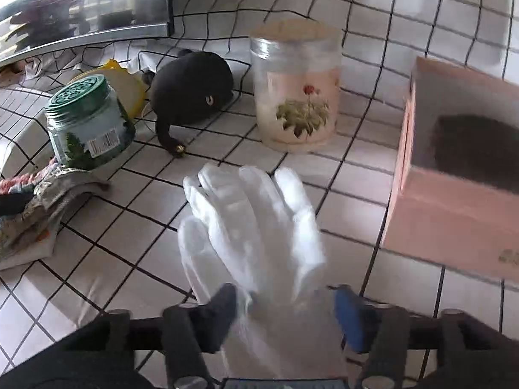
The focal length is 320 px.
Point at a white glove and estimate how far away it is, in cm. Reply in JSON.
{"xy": [250, 233], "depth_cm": 16.7}
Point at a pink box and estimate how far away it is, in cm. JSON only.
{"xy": [442, 218], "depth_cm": 16.1}
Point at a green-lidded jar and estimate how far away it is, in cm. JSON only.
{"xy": [89, 127], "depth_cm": 22.2}
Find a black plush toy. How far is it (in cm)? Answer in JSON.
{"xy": [193, 85], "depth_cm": 27.2}
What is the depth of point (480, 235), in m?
0.158
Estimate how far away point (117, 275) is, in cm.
19.2
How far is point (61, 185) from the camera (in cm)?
20.4
